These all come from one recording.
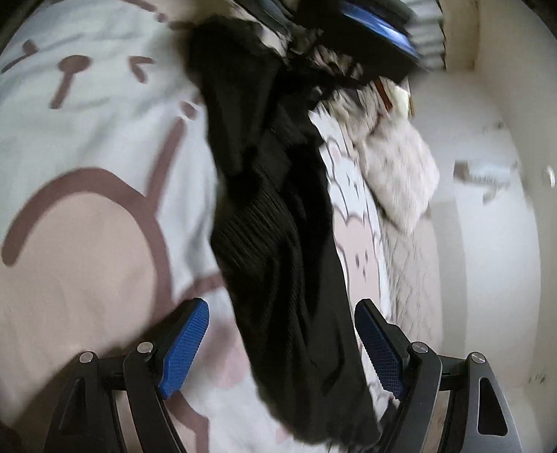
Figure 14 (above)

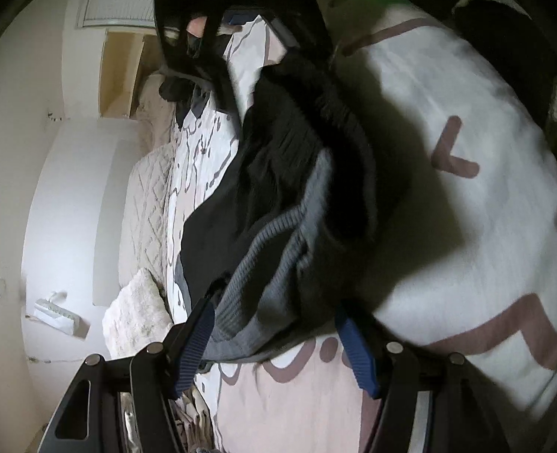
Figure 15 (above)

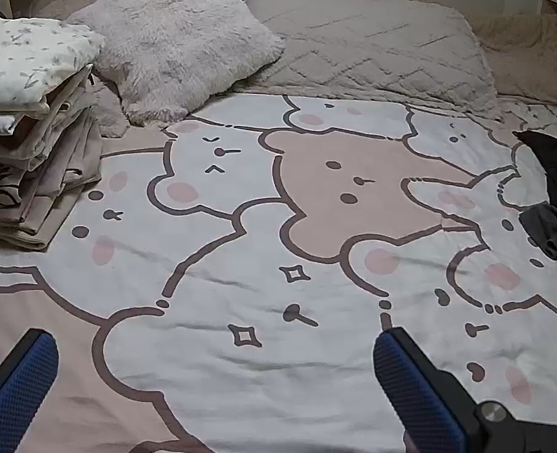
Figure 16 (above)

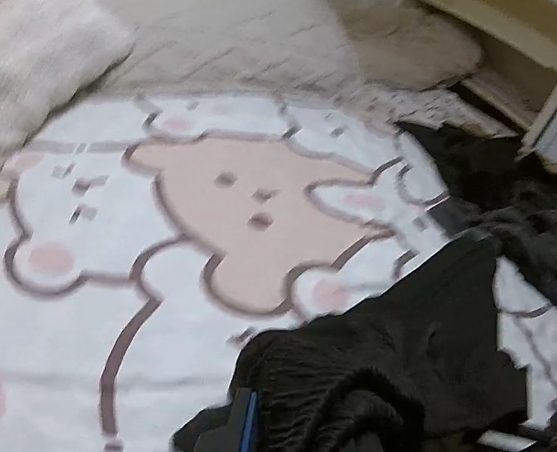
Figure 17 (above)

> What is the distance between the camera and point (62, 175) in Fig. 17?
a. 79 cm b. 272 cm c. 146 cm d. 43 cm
d
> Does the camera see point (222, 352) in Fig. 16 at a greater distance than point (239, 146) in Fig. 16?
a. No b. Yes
a
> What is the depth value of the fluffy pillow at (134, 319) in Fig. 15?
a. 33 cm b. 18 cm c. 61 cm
c
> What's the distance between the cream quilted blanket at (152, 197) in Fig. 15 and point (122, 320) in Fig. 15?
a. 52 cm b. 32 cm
a
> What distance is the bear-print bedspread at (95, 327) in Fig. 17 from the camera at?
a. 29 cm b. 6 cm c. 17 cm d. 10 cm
a
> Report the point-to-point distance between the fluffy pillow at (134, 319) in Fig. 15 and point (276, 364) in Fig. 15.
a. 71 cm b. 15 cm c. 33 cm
a
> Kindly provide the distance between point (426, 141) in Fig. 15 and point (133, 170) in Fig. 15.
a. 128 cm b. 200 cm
a
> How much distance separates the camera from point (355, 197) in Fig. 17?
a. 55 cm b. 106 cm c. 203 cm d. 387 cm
a
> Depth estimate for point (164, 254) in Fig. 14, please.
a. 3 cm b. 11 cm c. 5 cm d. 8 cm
b
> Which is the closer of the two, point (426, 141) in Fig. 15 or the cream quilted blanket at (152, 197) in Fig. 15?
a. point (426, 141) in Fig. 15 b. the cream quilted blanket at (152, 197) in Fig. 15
a
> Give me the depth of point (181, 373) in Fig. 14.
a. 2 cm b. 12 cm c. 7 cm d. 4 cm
c
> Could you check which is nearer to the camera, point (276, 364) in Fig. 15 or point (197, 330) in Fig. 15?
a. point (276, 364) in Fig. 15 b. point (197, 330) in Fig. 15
b
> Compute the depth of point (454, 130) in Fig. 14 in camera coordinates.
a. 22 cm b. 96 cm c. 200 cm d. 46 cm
b
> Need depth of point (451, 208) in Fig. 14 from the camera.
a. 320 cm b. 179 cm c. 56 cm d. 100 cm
d
